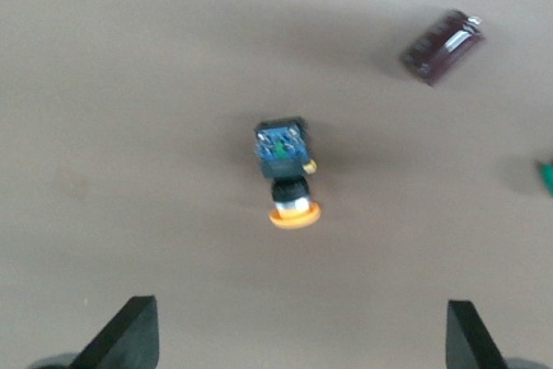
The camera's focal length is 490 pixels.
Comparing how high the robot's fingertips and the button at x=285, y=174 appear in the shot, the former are lower.
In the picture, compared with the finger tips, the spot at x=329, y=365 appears lower.
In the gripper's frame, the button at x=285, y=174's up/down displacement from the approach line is 0.3 centimetres up.
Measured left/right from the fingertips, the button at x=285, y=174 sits 2.7 centimetres left.
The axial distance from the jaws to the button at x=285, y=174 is 20.6 centimetres.
